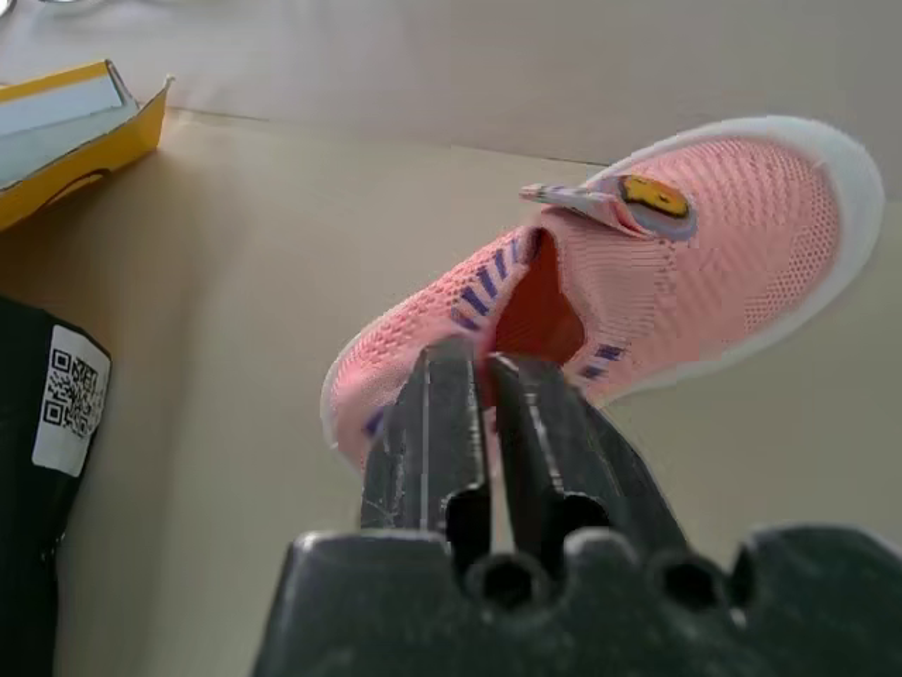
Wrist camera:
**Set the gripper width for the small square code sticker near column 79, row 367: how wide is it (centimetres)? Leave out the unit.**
2

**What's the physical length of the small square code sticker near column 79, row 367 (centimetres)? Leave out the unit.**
5

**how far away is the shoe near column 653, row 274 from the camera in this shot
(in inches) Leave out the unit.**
5

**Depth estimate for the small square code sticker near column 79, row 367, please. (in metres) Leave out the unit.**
0.21

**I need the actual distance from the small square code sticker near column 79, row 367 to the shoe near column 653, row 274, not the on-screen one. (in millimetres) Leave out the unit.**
205

